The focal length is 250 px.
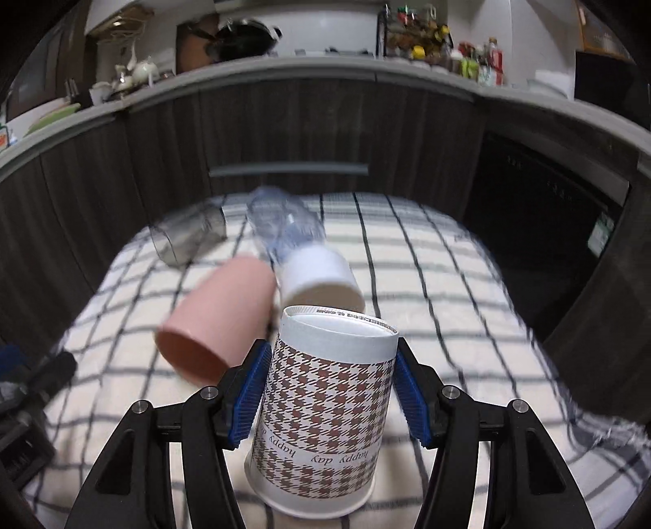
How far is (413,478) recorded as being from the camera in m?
0.126

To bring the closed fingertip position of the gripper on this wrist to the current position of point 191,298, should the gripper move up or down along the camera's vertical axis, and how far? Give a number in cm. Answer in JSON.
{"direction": "up", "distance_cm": 2.3}

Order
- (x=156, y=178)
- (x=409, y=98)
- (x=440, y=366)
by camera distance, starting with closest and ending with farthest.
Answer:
(x=440, y=366) < (x=409, y=98) < (x=156, y=178)

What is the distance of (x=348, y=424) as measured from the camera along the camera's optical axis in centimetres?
7.7

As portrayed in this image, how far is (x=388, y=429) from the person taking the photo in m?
0.158

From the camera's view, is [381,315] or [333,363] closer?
[333,363]

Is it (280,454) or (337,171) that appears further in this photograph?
(337,171)

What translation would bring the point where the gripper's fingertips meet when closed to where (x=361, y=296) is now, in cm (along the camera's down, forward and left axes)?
(-2.4, 6.5, -2.4)

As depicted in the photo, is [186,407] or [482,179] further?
[482,179]

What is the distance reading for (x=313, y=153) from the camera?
2.596 feet

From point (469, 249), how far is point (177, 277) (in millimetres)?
417

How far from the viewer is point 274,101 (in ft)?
2.163

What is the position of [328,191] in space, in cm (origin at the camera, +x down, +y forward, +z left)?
(-32.8, 89.0, 0.4)

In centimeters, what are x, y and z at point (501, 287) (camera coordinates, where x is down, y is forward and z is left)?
(1.0, 27.9, -23.2)

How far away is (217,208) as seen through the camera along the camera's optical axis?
0.308 m

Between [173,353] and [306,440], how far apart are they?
0.471ft

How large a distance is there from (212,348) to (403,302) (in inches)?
7.65

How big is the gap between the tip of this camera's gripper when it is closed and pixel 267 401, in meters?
0.049

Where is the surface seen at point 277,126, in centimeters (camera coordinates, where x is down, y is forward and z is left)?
(-52.2, 72.2, 17.4)

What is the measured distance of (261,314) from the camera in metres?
0.189

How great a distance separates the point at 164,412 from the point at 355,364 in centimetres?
7.0

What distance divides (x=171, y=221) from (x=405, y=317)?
30.9 centimetres

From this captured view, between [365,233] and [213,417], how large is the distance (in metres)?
0.329

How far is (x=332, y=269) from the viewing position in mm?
195

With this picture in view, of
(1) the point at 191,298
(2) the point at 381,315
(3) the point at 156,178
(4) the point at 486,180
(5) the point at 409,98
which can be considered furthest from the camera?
(3) the point at 156,178

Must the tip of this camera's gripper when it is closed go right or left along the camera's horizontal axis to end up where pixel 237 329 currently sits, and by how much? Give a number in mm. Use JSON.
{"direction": "left", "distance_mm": 63}

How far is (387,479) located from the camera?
0.418 feet
